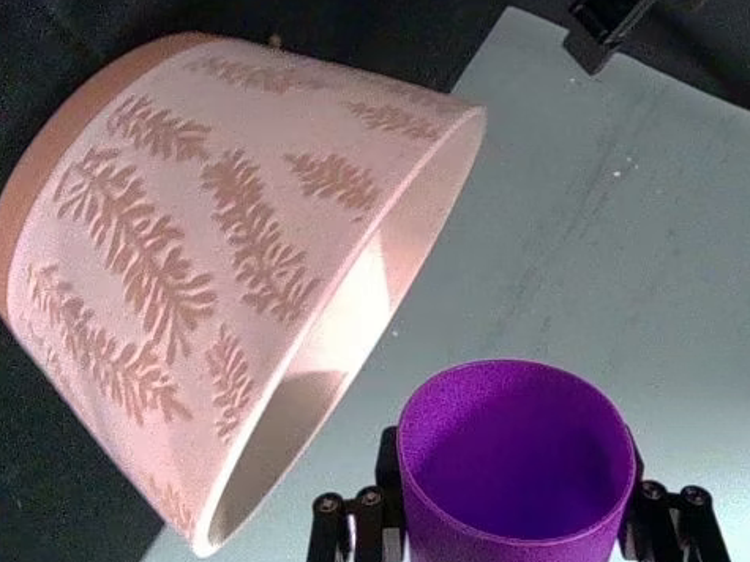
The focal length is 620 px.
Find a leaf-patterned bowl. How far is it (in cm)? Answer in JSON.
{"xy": [196, 236], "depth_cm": 12.0}
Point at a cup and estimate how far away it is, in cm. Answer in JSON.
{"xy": [513, 472], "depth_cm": 16.4}
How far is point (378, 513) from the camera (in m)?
0.14
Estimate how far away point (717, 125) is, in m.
0.85
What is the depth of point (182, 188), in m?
0.12
